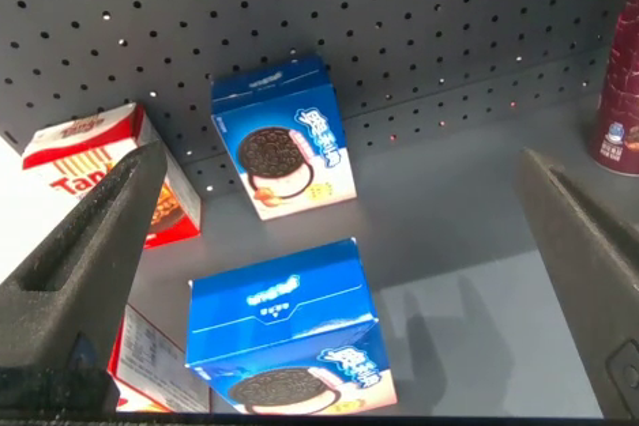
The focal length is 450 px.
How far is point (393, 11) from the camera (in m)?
0.372
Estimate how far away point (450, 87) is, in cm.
43.3
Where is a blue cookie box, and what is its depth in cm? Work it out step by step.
Pixel: (284, 324)
Opposite edges: (190, 369), (378, 319)
Apparent span = √((378 − 190)² + (369 − 319)²) = 195 px
Physical span ≈ 9.4 cm
Depth = focal length × physical span ÷ apparent span = 450 × 9.4 ÷ 195 = 21.7 cm
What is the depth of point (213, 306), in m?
0.225
